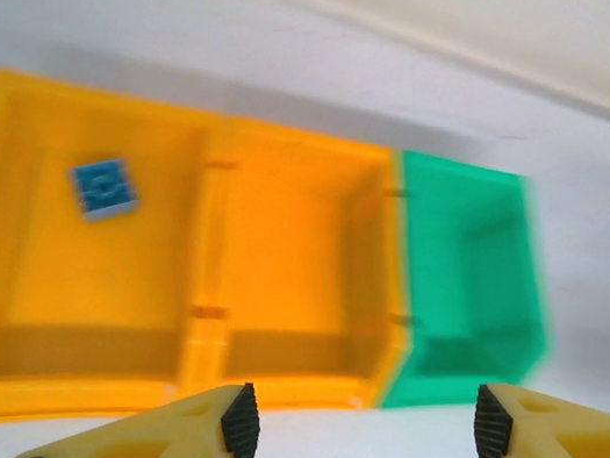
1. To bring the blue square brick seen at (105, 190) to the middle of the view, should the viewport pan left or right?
left
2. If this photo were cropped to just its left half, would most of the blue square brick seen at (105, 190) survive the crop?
yes
